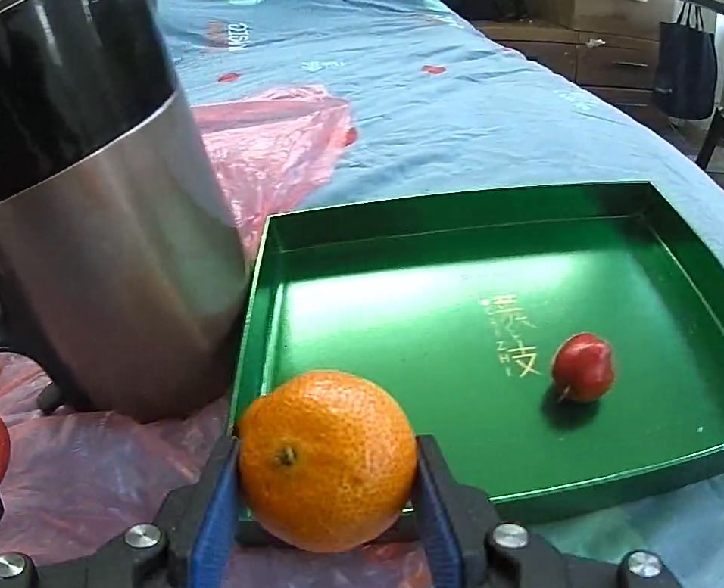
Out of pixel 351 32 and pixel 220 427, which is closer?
pixel 220 427

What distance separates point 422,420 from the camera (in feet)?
0.73

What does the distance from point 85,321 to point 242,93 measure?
57.0 cm

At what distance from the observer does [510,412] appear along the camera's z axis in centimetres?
21.9

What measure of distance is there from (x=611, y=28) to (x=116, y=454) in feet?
5.96

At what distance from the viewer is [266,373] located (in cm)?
25.3

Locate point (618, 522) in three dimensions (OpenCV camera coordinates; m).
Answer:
(0.117, 0.099, 0.167)

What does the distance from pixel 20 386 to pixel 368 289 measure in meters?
0.26

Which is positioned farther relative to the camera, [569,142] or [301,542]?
[569,142]

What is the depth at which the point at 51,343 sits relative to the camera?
206mm

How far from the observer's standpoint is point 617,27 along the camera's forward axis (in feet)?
4.21

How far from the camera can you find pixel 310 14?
1055 mm

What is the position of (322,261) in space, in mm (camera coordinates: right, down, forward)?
(-27, -23, 322)

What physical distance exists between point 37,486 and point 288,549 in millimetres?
151

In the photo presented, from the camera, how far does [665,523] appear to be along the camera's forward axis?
0.16 m

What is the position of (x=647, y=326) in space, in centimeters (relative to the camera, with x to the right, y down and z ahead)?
(17.4, 1.7, 24.5)

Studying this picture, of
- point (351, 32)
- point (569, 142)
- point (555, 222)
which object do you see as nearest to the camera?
point (555, 222)

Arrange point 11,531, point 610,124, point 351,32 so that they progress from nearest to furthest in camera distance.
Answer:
point 11,531
point 610,124
point 351,32

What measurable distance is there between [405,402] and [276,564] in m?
0.10

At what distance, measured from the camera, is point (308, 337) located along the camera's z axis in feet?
0.90

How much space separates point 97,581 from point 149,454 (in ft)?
0.55

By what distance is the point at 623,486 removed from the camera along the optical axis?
0.526ft

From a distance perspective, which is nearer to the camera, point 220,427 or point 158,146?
point 158,146
